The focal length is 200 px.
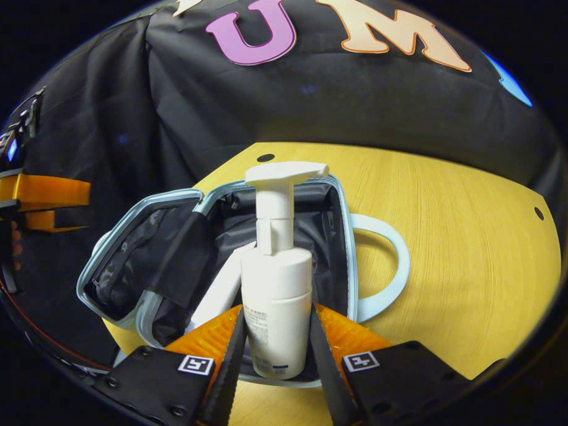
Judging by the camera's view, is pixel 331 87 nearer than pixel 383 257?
No

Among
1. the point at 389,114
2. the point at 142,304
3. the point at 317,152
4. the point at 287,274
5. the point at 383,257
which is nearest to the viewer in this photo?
the point at 287,274

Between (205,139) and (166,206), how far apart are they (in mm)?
419

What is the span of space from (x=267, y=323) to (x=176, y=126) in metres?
0.77

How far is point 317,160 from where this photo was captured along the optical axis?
51.2 centimetres

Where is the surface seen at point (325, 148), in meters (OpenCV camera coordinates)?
(0.128, -0.222, 0.558)

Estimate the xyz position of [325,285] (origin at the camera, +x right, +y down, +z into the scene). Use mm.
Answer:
(55, 107, 237)

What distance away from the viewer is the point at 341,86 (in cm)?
39.7

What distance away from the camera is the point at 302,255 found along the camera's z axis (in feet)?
0.34

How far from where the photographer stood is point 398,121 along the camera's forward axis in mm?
404

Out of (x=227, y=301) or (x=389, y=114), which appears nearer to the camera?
(x=227, y=301)

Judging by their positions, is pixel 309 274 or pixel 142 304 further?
pixel 142 304

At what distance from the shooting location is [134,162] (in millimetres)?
597

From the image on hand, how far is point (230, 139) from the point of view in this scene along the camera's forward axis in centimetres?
68.3

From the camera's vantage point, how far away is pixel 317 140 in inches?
22.76

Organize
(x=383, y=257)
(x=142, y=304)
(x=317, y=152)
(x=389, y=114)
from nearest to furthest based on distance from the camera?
(x=142, y=304) → (x=383, y=257) → (x=389, y=114) → (x=317, y=152)

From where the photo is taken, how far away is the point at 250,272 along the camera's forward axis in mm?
99

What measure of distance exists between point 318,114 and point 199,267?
53.0 centimetres

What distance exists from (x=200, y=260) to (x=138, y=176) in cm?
65.3

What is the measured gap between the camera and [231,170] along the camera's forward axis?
1.789ft

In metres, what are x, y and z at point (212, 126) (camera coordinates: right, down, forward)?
(-0.260, -0.370, 0.627)

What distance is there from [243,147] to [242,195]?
43.1 cm

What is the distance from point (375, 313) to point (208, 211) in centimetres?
30.0
